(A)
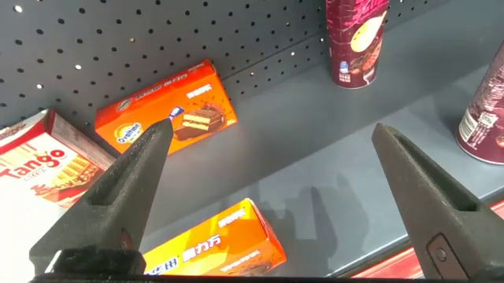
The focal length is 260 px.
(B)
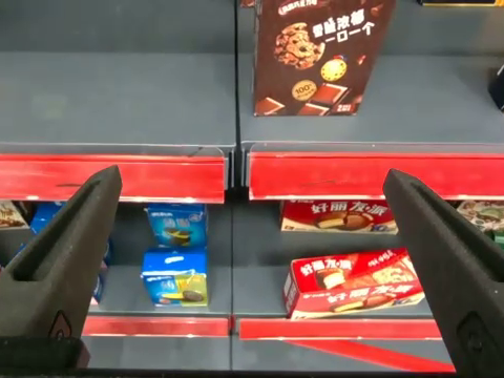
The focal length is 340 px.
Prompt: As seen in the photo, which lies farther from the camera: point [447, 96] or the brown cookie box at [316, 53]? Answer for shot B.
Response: point [447, 96]

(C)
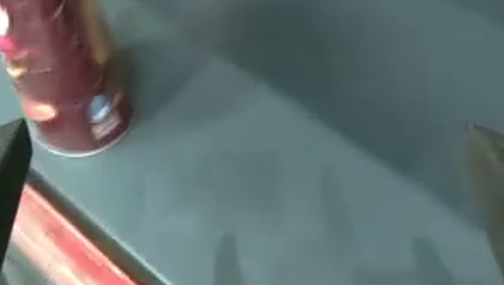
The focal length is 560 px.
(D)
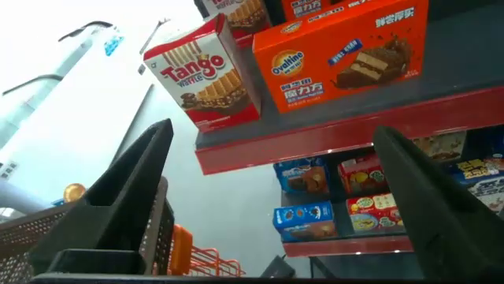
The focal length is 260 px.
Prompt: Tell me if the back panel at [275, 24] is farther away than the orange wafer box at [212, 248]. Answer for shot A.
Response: yes

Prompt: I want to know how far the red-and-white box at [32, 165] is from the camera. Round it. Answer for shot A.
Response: 13 inches

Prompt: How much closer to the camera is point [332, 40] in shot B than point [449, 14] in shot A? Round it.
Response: 8 inches

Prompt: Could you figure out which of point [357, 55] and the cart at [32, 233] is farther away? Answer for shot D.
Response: the cart at [32, 233]

